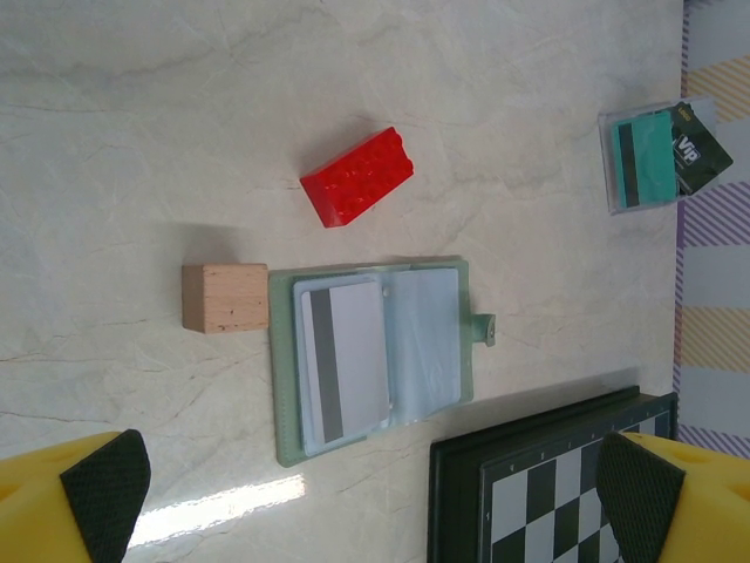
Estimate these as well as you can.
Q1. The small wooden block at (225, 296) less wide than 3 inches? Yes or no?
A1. Yes.

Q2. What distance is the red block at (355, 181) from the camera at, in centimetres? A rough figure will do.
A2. About 25 centimetres.

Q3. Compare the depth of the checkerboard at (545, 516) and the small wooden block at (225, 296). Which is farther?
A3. The checkerboard.

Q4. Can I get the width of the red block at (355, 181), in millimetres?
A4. About 30 millimetres.

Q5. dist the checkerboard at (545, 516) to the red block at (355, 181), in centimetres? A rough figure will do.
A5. About 29 centimetres.

